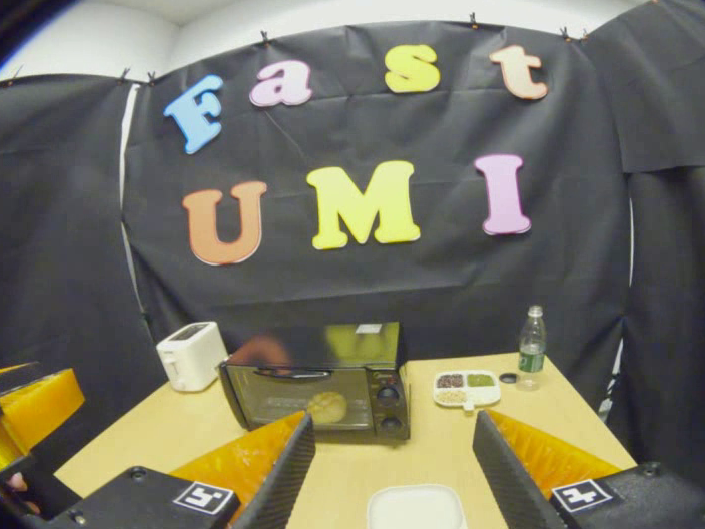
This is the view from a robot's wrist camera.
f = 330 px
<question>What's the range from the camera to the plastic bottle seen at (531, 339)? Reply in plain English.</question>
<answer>The depth is 59.9 cm.</answer>
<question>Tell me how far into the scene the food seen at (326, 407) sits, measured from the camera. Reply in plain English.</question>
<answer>I'd estimate 53.3 cm.</answer>
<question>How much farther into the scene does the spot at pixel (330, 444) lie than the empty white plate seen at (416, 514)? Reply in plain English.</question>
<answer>21.0 cm, approximately.</answer>
